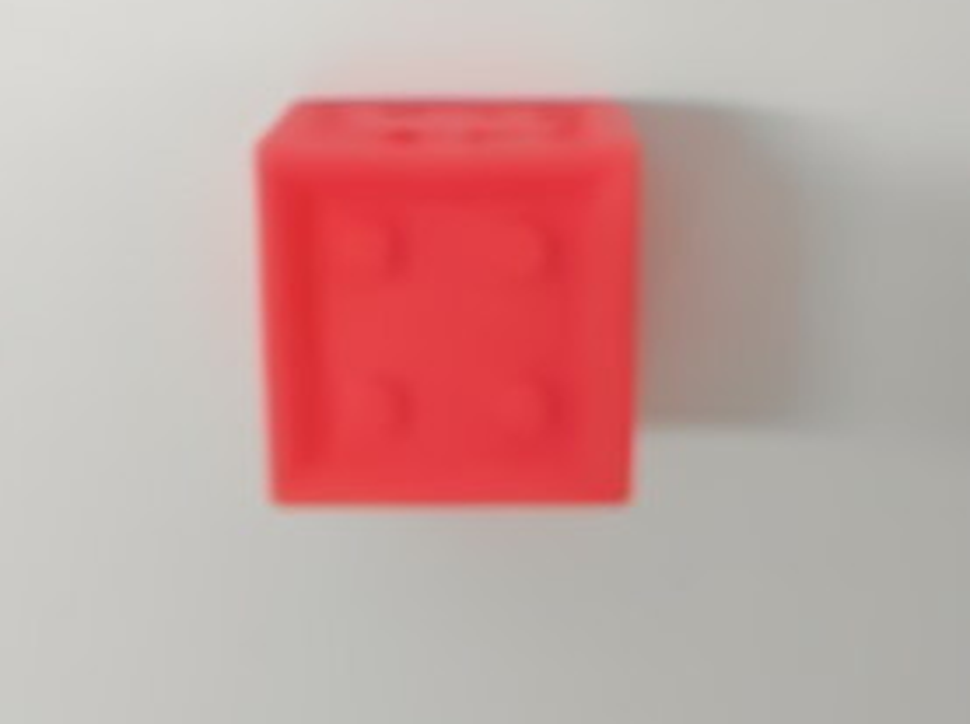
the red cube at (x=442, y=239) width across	53 millimeters.
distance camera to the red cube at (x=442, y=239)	252 millimeters.
